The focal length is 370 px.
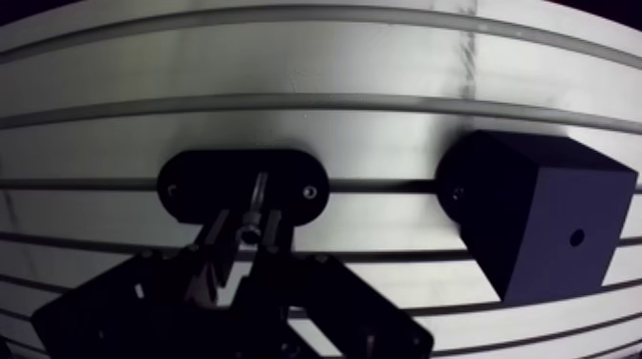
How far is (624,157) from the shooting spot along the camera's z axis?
20.6cm

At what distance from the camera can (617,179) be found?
0.460 feet

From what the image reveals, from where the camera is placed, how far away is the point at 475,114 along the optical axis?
0.202m

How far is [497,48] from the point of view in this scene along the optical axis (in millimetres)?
184

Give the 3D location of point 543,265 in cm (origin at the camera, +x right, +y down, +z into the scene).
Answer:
(11.4, 3.9, 15.7)

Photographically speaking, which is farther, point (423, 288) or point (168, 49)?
point (423, 288)

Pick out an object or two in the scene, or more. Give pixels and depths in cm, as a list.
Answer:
- dark cube block (540, 214): 14.7 cm

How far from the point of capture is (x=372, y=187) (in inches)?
8.84

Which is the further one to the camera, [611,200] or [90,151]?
[90,151]

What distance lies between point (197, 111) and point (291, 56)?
0.064 metres

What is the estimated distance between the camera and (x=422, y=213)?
22.5 centimetres

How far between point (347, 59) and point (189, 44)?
8.9 centimetres

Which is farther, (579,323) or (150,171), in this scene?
(579,323)

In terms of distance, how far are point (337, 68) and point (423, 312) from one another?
0.187 metres

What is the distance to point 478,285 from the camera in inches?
9.69

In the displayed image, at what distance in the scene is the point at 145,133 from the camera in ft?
0.675

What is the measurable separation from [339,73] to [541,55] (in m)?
0.128

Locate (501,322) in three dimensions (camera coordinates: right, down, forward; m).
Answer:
(0.152, 0.110, 0.261)
